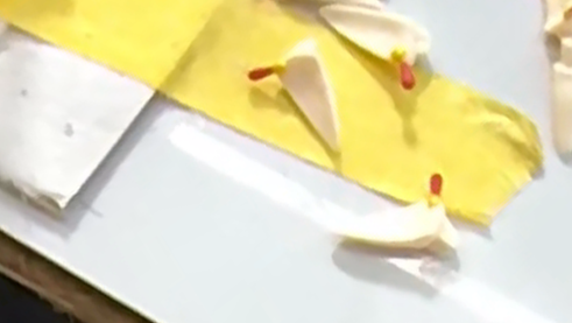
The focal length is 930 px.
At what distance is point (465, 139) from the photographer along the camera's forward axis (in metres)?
0.133

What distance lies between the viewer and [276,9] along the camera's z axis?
5.51 inches

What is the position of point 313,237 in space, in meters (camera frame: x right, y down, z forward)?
(0.004, 0.010, 0.128)

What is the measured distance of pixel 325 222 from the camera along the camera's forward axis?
129 millimetres

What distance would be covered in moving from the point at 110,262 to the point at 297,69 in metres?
0.038

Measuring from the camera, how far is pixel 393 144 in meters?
0.133

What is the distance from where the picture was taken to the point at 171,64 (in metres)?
0.135

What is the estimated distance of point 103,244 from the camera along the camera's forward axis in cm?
12.8

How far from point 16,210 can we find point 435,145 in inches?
2.35

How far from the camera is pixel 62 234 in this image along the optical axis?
0.128 m

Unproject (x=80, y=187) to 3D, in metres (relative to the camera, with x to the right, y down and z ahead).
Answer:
(-0.029, 0.004, 0.129)

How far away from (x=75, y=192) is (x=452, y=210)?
0.171 feet

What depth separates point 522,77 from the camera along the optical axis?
0.447 ft

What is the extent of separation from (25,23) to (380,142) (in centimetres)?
5.4

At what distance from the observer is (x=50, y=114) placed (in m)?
0.132

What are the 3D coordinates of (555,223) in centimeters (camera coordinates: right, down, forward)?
(3.7, 0.9, 12.9)
